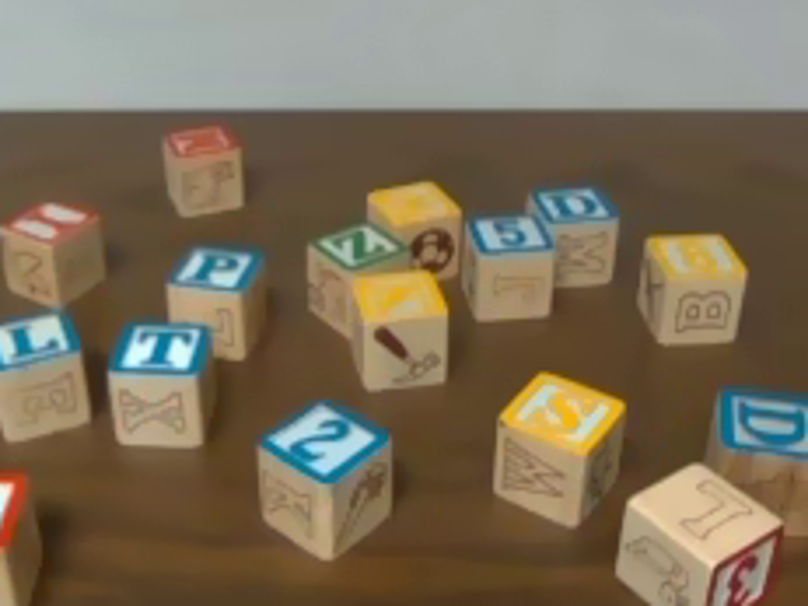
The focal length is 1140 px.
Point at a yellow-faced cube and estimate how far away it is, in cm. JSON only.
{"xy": [561, 429], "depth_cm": 34.1}
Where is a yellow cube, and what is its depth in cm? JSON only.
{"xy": [397, 331], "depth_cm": 39.9}
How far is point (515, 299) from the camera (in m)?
0.44
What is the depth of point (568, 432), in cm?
33.9
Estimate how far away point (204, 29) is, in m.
0.61
